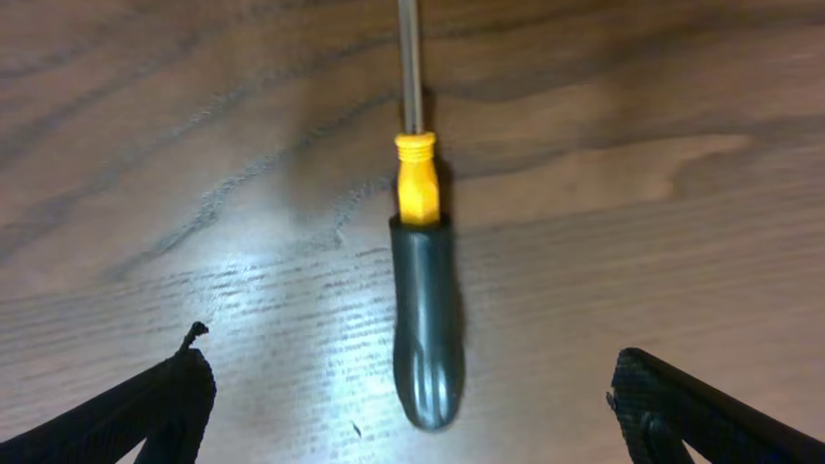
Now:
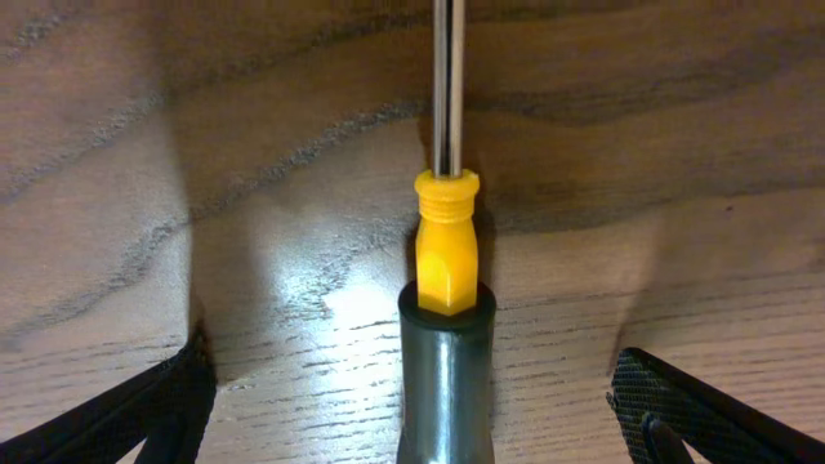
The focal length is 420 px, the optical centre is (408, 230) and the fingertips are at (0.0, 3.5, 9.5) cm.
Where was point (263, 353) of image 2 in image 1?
[294, 277]
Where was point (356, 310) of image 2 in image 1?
[360, 241]
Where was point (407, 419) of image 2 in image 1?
[399, 314]
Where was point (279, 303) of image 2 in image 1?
[305, 238]
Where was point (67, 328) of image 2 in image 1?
[159, 261]
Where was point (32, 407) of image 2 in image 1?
[129, 328]
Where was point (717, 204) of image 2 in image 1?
[596, 153]
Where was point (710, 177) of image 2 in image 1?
[588, 134]
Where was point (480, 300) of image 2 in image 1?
[442, 217]
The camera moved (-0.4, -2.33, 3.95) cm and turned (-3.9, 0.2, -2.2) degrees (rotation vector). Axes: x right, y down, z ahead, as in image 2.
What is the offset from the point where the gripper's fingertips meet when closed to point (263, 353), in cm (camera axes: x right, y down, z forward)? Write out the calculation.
In image 1: (294, 277)
Lens distortion: small
Without the rotation = (294, 277) rotated by (3.9, -0.2, 2.2) degrees = (292, 244)
Parallax in y = 244 - 353 = -109 px
Pixels from centre = 244 - 230 = 14 px
Depth = (focal length × move down - pixels from centre × move ahead) / parallax = (420 × (-2.33) - 14 × 3.95) / (-109) = (-978.6 - 55.3) / (-109) = -1033.9 / (-109) = 9.5 cm
Right of the camera = (x - centre x) × depth / focal length = (263 - 408) × 9.5 / 420 = -3.3 cm
Down from the camera = (y - centre y) × depth / focal length = (353 - 230) × 9.5 / 420 = 2.8 cm
Offset = (right, down, depth) - fingertips = (-3.3, 2.8, 9.5) - (0.0, 3.5, 9.5) = (-3.3, -0.7, 0.0) cm
Between the fingers? maybe
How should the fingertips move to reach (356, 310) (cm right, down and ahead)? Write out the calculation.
In image 1: (360, 241)
Lens distortion: small
Without the rotation = (360, 241) rotated by (3.9, -0.2, 2.2) degrees = (359, 211)
Parallax in y = 211 - 310 = -99 px
Pixels from centre = 211 - 230 = -19 px
Depth = (focal length × move down - pixels from centre × move ahead) / parallax = (420 × (-2.33) - (-19) × 3.95) / (-99) = (-978.6 - (-75.05)) / (-99) = -903.55 / (-99) = 9.1 cm
Right of the camera = (x - centre x) × depth / focal length = (356 - 408) × 9.1 / 420 = -1.1 cm
Down from the camera = (y - centre y) × depth / focal length = (310 - 230) × 9.1 / 420 = 1.7 cm
Offset = (right, down, depth) - fingertips = (-1.1, 1.7, 9.1) - (0.0, 3.5, 9.5) = (-1.1, -1.8, -0.4) cm
Between the fingers? maybe
